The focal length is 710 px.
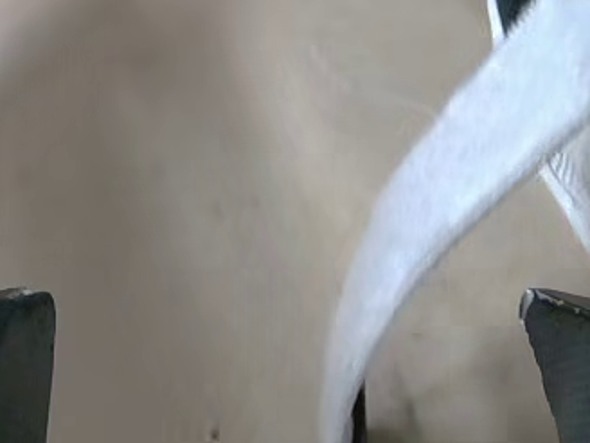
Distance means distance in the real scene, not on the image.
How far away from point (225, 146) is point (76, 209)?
4.7cm

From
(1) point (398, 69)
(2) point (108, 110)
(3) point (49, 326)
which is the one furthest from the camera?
(2) point (108, 110)

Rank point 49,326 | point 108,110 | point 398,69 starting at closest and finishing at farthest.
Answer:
1. point 49,326
2. point 398,69
3. point 108,110

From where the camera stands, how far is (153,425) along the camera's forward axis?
0.138 meters

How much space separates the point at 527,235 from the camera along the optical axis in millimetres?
118

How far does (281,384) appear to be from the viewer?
0.127 meters

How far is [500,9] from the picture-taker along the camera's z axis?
13.3 centimetres

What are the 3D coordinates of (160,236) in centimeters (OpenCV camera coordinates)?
(-3.1, 0.4, 15.9)

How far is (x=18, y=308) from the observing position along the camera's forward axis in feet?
0.275

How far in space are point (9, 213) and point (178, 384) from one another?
89 millimetres

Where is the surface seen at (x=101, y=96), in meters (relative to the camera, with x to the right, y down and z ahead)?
(-0.055, -0.035, 0.194)

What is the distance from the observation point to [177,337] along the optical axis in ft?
0.474

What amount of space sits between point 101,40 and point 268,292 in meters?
0.110

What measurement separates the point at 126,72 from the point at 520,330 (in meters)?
0.129

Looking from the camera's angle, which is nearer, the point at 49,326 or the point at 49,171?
the point at 49,326

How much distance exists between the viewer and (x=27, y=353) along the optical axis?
0.280 ft

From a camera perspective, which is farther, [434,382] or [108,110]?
[108,110]

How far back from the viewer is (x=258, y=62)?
0.167 m

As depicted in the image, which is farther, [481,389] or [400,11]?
[400,11]

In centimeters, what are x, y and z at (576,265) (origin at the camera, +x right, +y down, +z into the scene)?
(4.3, 0.7, 11.2)

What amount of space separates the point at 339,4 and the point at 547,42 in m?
0.088

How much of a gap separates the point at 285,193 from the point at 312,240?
1.4cm

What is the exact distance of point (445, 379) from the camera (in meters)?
0.113
